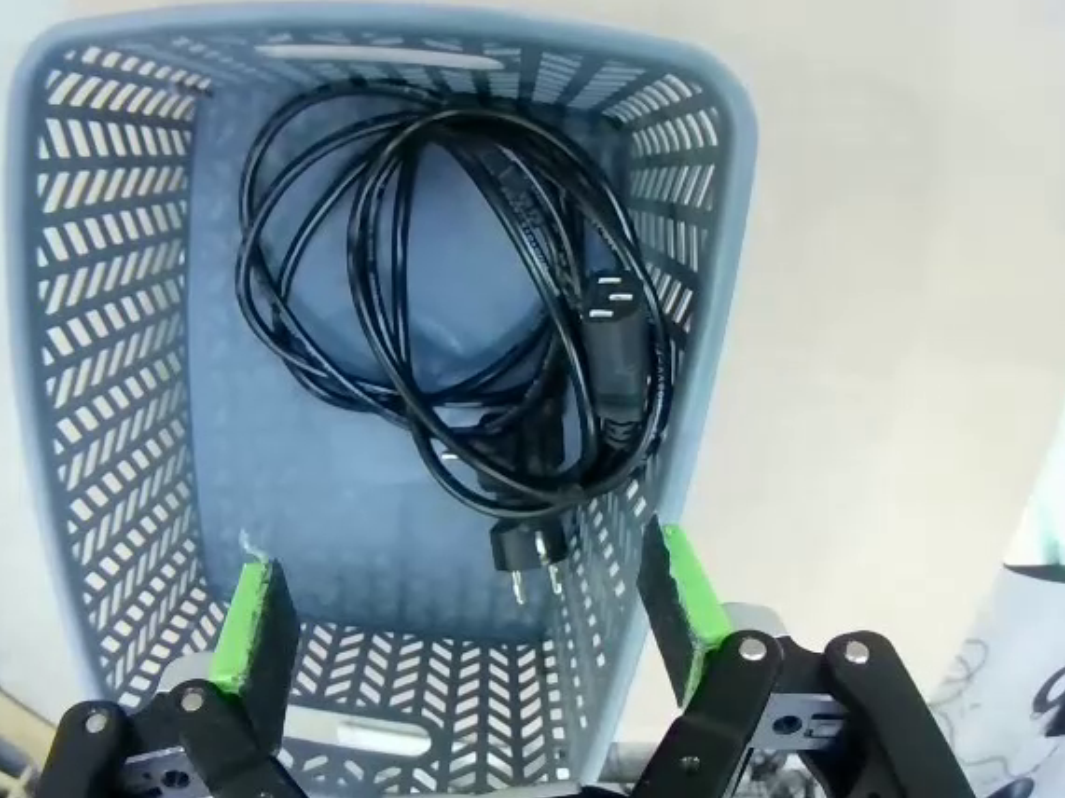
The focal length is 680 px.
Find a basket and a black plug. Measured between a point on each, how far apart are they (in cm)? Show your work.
Basket: at (185, 454), depth ≈ 33.0 cm
Black plug: at (521, 543), depth ≈ 31.0 cm
Gap across the image ≈ 17.7 cm
Depth gap = 33.0 - 31.0 = 2.0 cm
Total distance = √(gap across the image² + depth gap²) = √(17.7² + 2.0²) = 17.8 cm
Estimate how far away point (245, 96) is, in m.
0.275
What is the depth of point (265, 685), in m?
0.108
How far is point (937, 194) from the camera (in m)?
0.276
